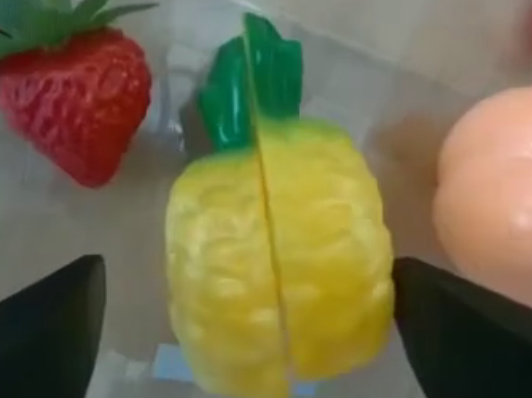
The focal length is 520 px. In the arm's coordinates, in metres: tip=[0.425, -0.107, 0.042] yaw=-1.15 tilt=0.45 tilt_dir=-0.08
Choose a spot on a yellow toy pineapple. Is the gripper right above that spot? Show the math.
Yellow toy pineapple: pixel (279, 238)
Where the gripper would land: (251, 278)
Gap right in the picture ~ 0.000 m
Gap up in the picture ~ 0.009 m
Picture right, in the arm's axes = (cos(yaw), sin(yaw)) = (cos(-1.15), sin(-1.15)) = (0.408, -0.913)
Picture up, in the arm's axes = (-sin(yaw), cos(yaw)) = (0.913, 0.408)
Move = gap right * picture right + gap up * picture up = 0.000 * (0.408, -0.913) + 0.009 * (0.913, 0.408) = (0.008, 0.004) m
New position = tip + move = (0.425, -0.107) + (0.008, 0.004) = (0.433, -0.103) m
Length of the move = sqrt(0.008**2 + 0.004**2) = 0.009 m
Lined up (within 0.02 m)? 0.009 < 0.02, so yes
